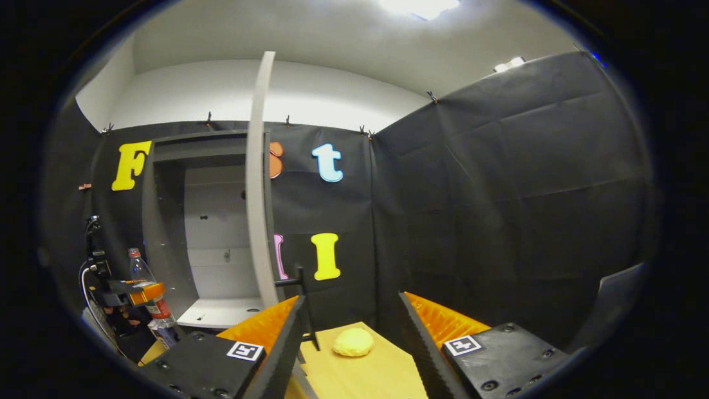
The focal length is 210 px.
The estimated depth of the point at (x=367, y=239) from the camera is 1.19 meters.
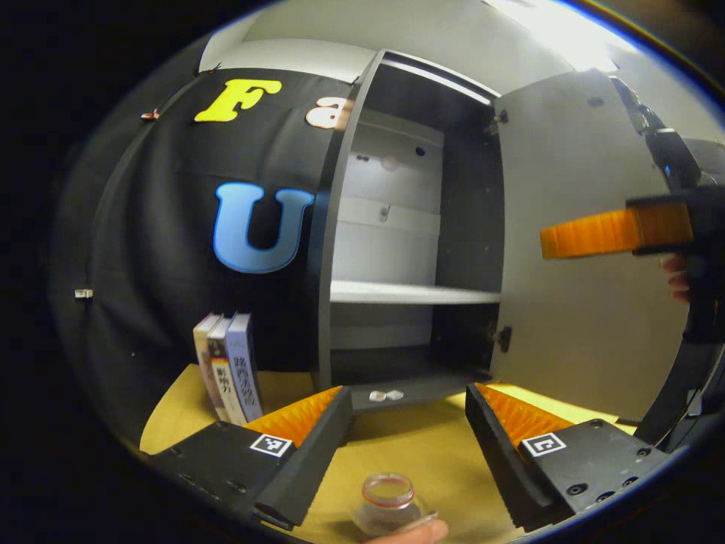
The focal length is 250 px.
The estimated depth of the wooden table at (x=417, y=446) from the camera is 0.37 meters.
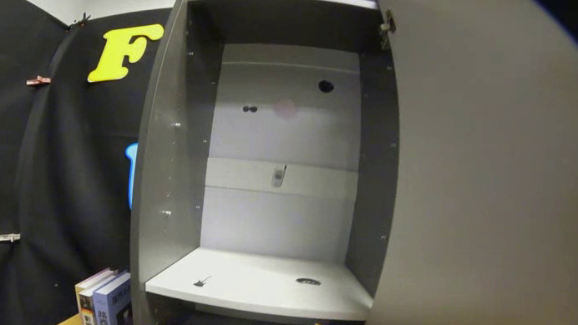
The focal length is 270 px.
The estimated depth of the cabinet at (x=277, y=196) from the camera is 0.59 meters.
